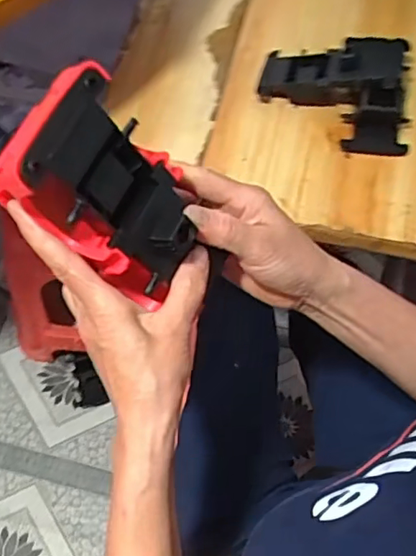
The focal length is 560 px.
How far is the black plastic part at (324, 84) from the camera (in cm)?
61.4
